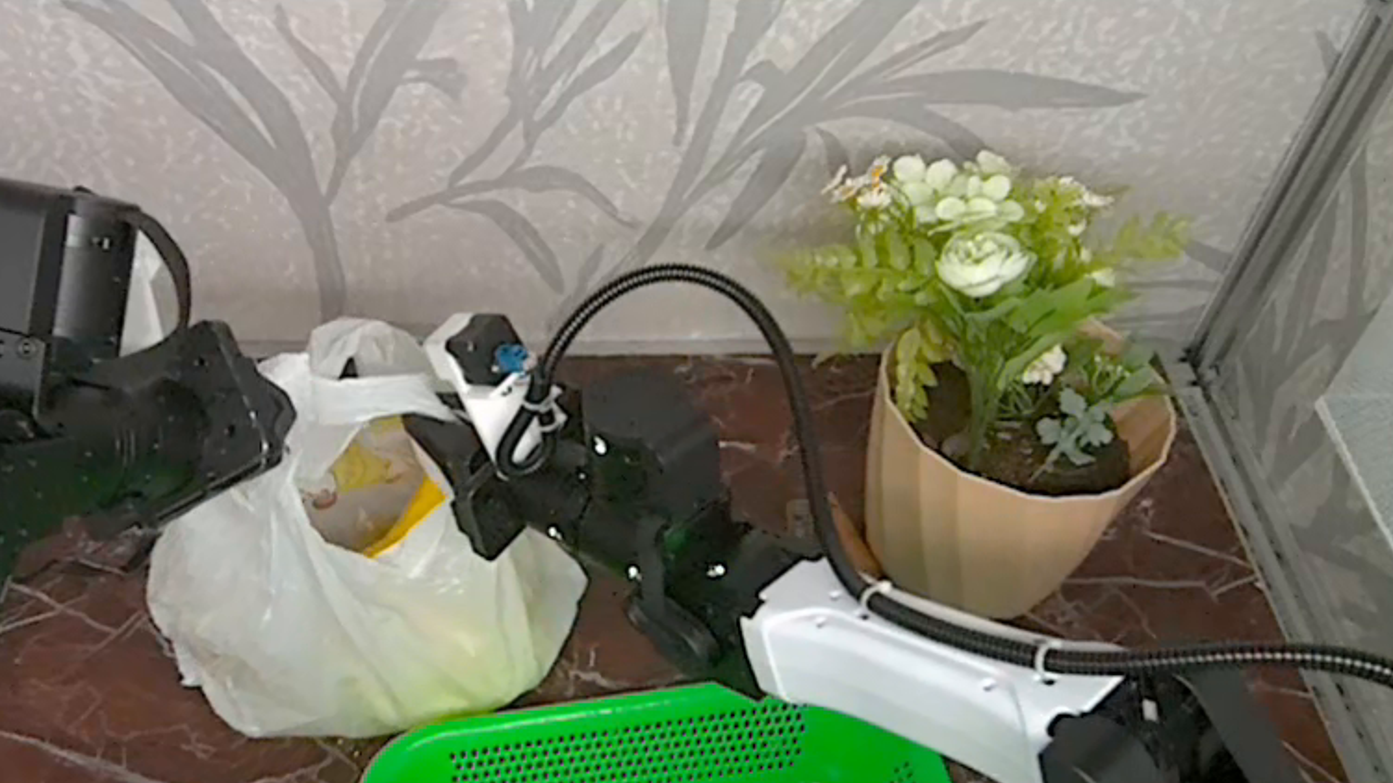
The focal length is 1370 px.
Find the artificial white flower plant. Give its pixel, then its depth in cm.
(985, 284), 85.7 cm
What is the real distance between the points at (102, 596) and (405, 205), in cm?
40.6
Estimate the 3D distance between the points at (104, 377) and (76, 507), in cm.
5.7
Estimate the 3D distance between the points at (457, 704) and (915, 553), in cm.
35.0
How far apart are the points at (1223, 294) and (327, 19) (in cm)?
81.2
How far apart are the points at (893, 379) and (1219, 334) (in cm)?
45.7
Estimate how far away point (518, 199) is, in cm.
115.1
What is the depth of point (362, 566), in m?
0.845
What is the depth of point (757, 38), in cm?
104.0
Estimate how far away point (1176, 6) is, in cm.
101.8
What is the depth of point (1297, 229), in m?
1.128
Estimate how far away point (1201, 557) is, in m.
1.094
